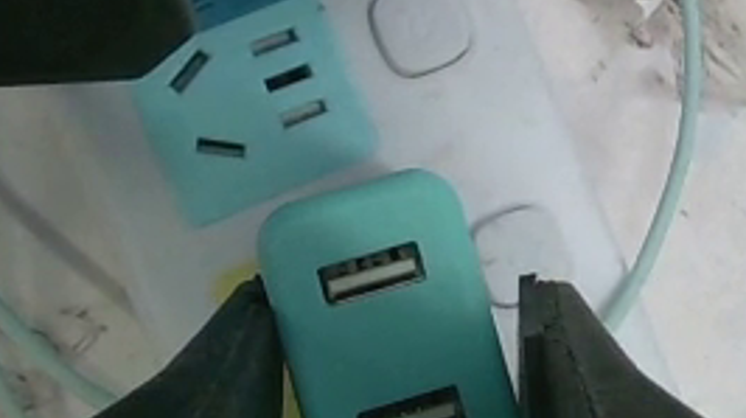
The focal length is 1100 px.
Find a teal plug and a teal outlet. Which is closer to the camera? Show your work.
Teal plug: pixel (374, 270), depth ≈ 13.3 cm
Teal outlet: pixel (253, 113), depth ≈ 18.5 cm
Comparison: 13.3 < 18.5
Answer: teal plug
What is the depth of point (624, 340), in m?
0.218
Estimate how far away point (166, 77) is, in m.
0.183
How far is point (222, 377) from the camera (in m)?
0.108
